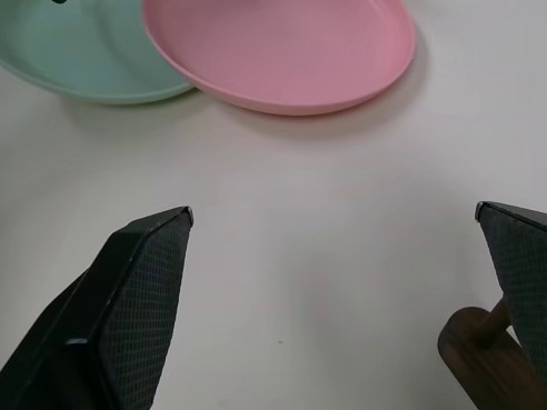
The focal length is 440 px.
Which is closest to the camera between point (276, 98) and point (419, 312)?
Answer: point (419, 312)
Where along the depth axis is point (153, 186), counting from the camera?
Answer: 24.5 cm
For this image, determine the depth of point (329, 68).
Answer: 29.7 cm
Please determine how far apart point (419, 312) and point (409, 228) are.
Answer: 4.5 cm
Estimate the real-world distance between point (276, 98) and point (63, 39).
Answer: 16.3 cm
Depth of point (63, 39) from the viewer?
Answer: 31.3 cm
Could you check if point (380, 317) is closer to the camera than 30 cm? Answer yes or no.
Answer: yes
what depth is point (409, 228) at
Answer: 22.2 cm
